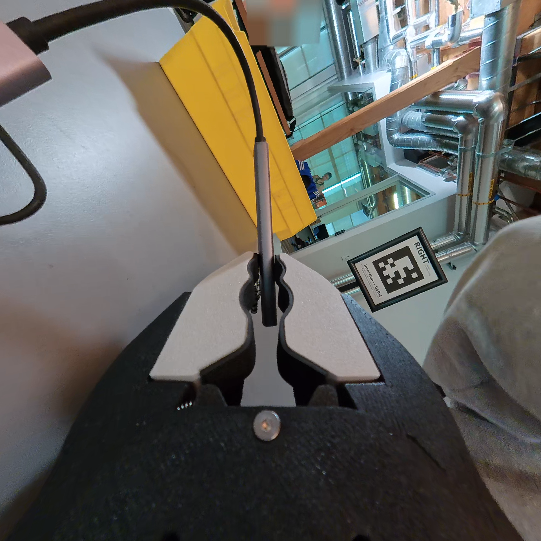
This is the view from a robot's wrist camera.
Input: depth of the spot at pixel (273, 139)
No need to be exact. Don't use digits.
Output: thirty-one centimetres
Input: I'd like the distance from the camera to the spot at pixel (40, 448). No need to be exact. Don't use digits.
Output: six centimetres
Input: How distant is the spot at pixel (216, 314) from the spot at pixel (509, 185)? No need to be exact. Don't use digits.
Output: three hundred ninety-two centimetres
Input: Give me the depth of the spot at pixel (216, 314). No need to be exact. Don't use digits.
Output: eight centimetres
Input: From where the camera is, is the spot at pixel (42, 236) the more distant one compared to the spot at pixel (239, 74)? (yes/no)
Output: no
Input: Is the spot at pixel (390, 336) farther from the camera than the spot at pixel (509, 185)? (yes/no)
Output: no
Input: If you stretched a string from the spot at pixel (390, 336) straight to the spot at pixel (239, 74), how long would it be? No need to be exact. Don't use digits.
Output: thirty-two centimetres
